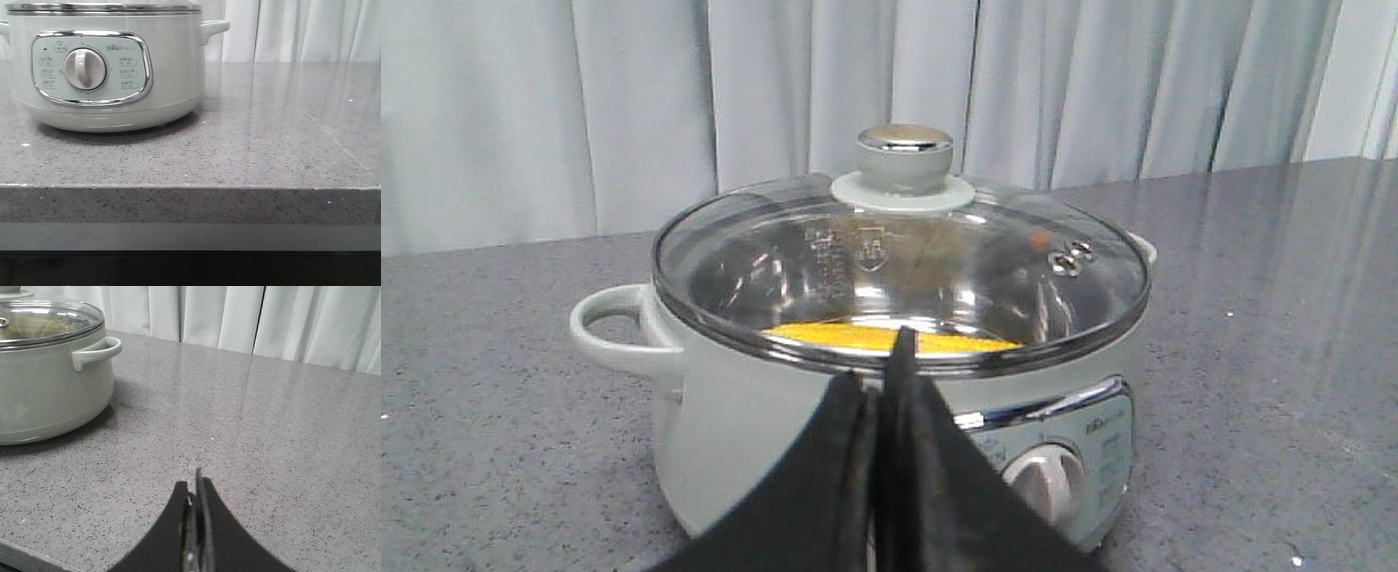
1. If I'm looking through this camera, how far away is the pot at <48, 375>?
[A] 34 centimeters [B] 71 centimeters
A
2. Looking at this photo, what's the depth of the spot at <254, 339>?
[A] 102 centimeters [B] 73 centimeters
B
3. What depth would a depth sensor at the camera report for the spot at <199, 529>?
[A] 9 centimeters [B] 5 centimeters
A
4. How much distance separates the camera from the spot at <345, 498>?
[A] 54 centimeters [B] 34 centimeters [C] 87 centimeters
B
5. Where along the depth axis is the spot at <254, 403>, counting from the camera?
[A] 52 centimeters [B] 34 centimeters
A
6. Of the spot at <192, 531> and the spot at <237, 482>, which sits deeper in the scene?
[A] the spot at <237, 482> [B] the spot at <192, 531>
A
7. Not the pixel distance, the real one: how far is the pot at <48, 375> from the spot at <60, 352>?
3 centimeters.
